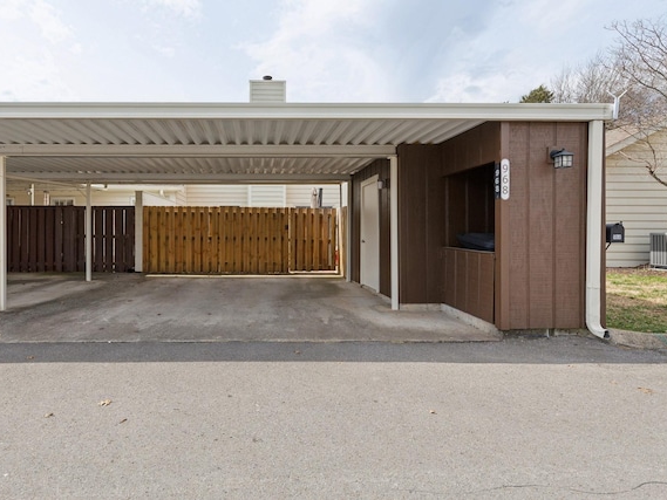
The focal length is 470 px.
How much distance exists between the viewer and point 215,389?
12.4 ft

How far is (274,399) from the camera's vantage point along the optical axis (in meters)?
3.56

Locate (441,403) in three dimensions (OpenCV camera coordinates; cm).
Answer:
(82, 116, 355)

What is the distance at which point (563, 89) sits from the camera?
24.7 metres

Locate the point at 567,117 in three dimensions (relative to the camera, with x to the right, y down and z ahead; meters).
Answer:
(2.69, -1.52, 5.40)

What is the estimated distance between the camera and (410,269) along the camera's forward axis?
7.15m

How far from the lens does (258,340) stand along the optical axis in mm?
5344

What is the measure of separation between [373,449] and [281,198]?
14.5 metres

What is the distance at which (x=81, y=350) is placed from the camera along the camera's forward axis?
4872mm

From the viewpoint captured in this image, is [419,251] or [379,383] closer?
[379,383]

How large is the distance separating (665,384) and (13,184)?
1494cm

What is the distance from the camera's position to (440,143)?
6.99 m

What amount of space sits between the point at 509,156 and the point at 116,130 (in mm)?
4958

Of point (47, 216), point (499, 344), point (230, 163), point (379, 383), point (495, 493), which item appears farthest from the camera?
point (47, 216)

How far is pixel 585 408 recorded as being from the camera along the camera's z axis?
3476 millimetres

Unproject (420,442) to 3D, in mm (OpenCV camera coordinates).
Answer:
(537, 1191, 2898)

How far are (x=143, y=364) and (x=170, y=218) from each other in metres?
8.88

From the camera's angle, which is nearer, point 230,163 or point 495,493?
point 495,493

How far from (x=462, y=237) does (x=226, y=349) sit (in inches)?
141

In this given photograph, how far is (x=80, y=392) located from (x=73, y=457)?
3.79 ft

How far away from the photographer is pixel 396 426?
3.11 m

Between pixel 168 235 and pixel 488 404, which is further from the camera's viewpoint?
pixel 168 235

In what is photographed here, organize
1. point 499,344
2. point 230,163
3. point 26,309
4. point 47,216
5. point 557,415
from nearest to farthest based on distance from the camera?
point 557,415 < point 499,344 < point 26,309 < point 230,163 < point 47,216
